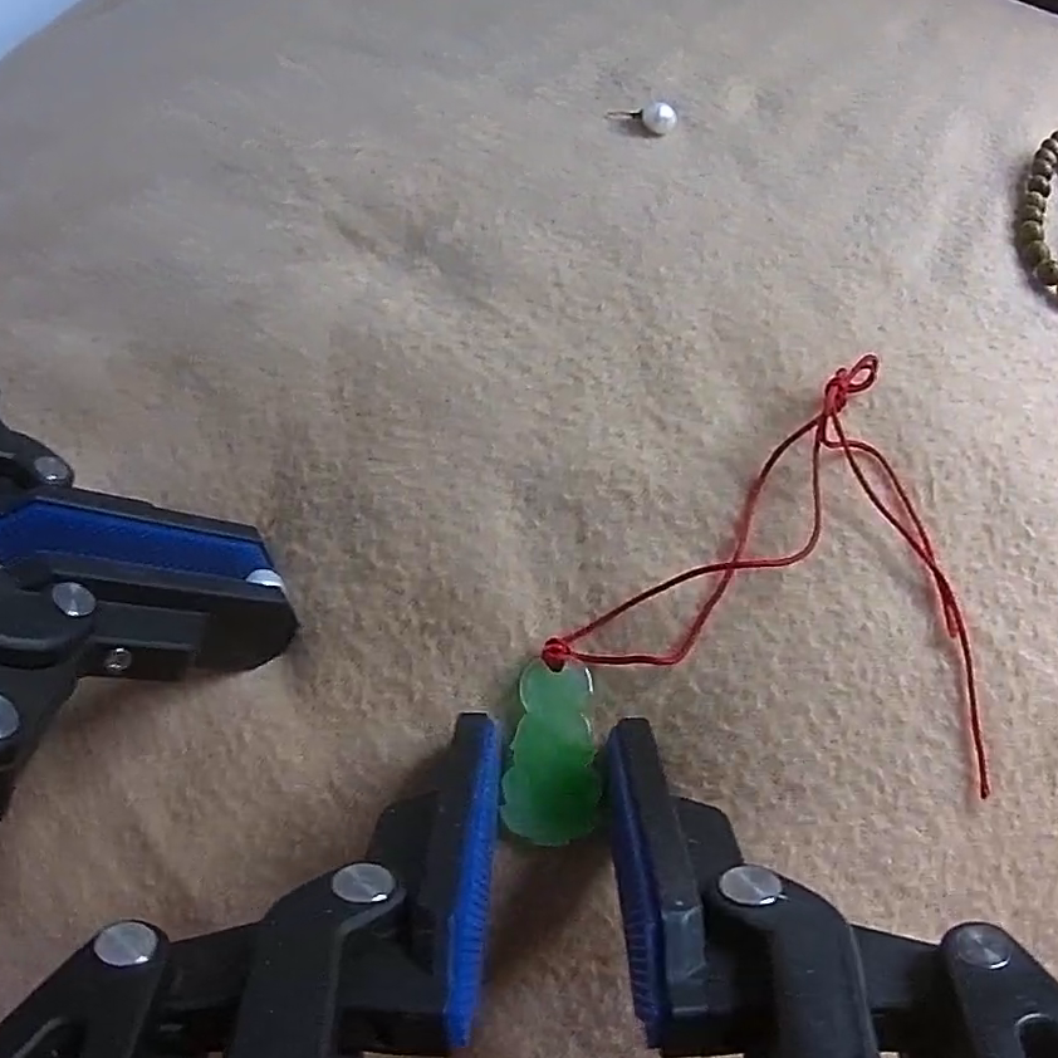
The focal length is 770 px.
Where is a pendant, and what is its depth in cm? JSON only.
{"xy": [552, 755], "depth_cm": 12.0}
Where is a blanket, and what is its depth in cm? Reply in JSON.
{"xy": [284, 290], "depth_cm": 17.3}
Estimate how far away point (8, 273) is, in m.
0.199
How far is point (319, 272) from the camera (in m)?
0.174
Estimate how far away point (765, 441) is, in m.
0.141
